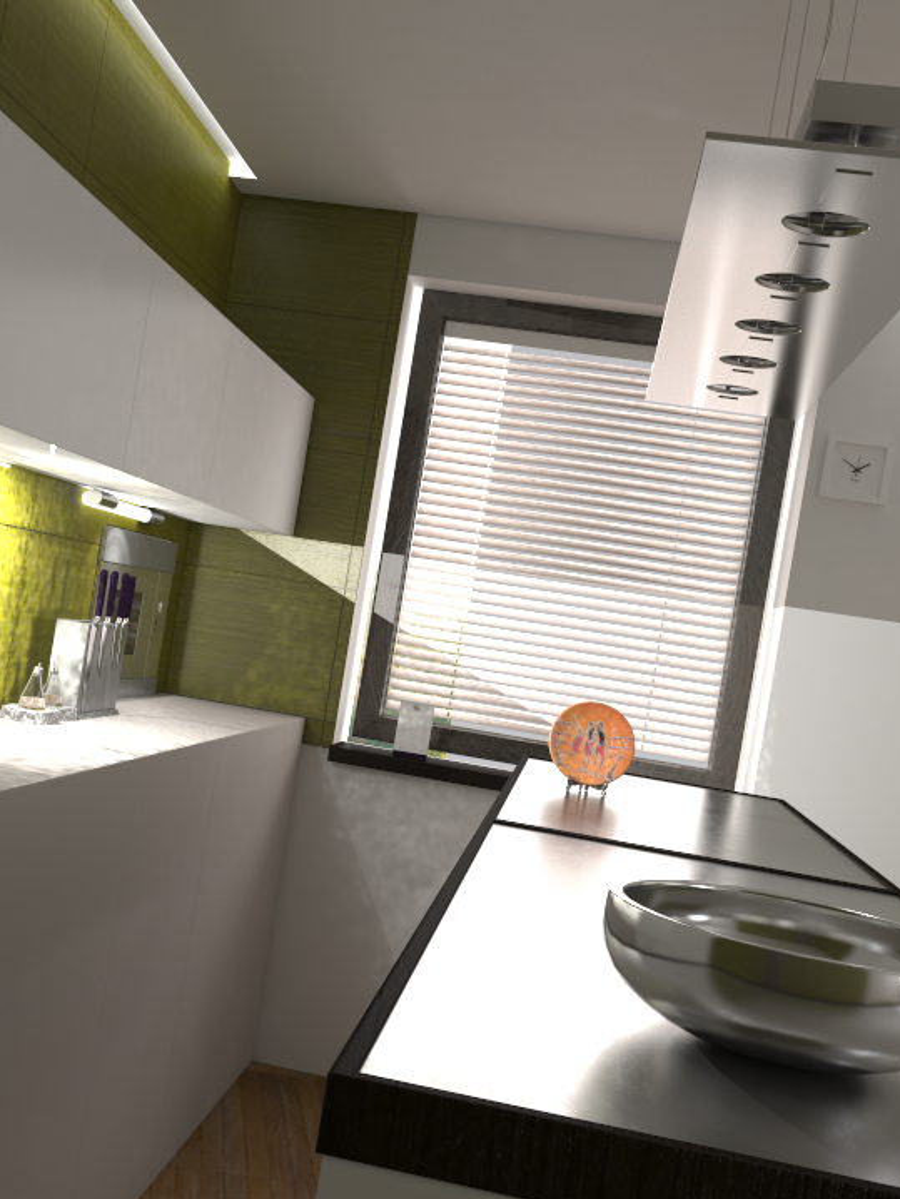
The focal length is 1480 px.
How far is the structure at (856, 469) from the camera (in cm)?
420.3
